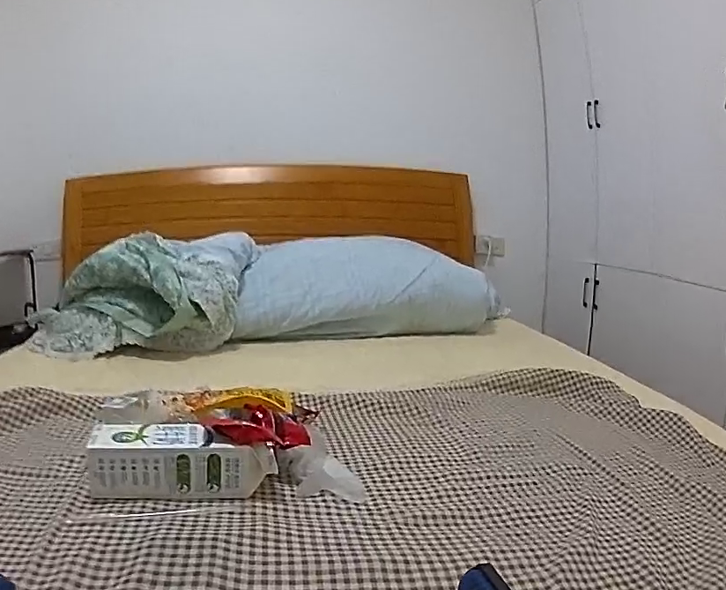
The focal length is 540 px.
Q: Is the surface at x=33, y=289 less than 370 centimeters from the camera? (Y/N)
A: Y
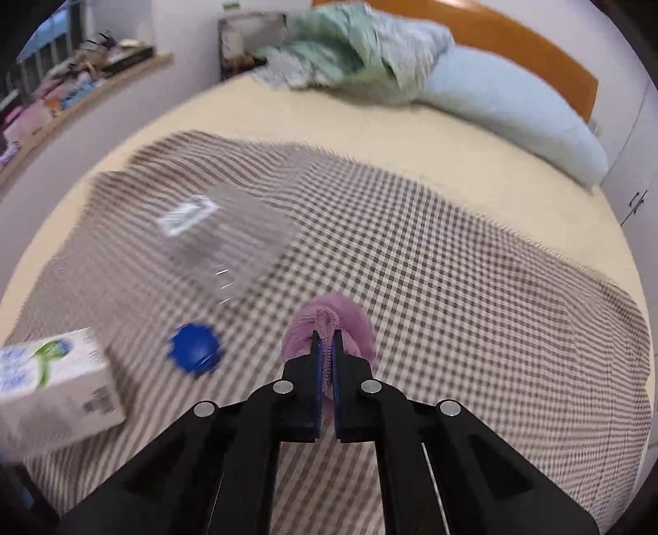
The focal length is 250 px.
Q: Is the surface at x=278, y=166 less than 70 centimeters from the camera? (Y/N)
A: Y
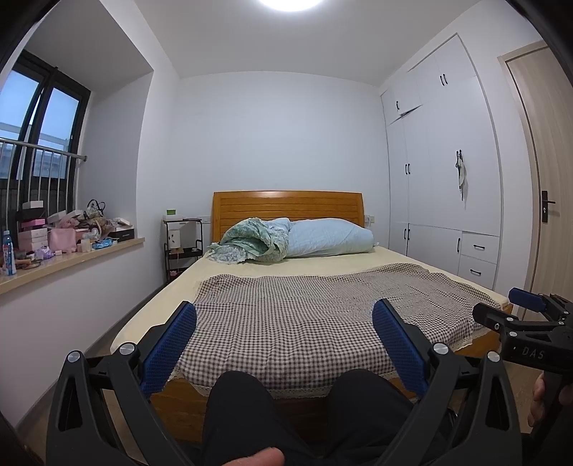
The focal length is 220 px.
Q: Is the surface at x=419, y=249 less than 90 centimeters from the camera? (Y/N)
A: N
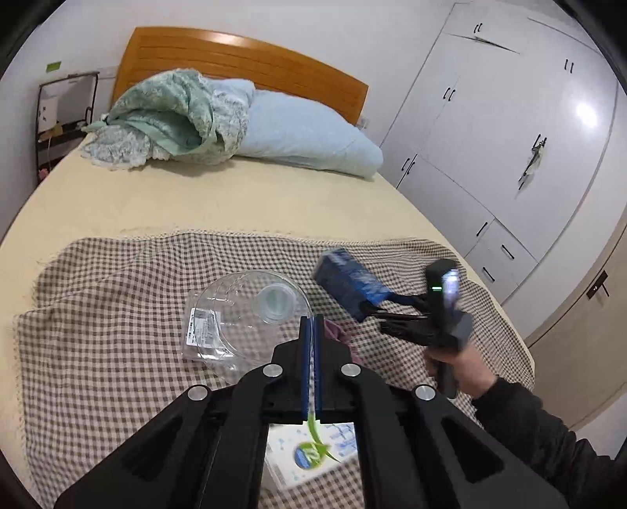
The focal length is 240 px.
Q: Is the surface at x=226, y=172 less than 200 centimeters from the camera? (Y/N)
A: Y
